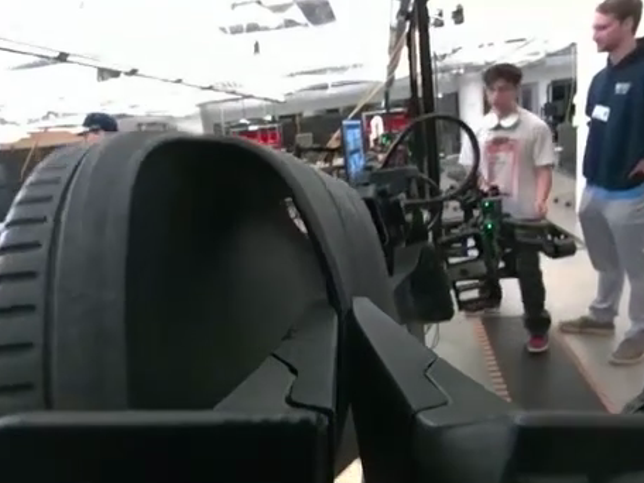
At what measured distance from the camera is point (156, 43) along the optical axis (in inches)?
186.07

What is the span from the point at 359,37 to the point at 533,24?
162.5 cm

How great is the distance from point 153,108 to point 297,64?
1709 mm

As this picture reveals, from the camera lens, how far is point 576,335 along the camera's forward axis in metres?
2.92

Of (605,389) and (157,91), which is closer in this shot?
(605,389)

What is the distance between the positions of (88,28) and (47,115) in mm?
1042

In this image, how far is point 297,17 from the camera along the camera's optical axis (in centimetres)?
455.2

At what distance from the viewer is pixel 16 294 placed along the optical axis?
80 millimetres

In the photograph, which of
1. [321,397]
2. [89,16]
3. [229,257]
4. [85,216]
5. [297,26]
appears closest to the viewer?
[321,397]

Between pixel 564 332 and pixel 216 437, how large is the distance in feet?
11.14

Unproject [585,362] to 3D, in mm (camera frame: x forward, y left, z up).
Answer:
(2602, -1480, -680)

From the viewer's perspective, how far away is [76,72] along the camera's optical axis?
183.22 inches

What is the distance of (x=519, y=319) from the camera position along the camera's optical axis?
3266mm

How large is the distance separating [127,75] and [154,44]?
0.45 metres

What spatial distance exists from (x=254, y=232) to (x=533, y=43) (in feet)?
16.14

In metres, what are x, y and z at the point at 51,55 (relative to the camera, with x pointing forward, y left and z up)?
(4.168, 2.537, 1.741)

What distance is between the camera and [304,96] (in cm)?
497.3

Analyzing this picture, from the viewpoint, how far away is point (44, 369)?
0.253ft

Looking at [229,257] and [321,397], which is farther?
[229,257]

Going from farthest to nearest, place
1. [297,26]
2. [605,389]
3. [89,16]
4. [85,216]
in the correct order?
[297,26]
[89,16]
[605,389]
[85,216]

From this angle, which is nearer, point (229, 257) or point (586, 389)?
point (229, 257)

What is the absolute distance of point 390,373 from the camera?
0.07 meters

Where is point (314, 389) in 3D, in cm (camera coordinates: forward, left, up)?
(6.4, 0.1, -2.1)
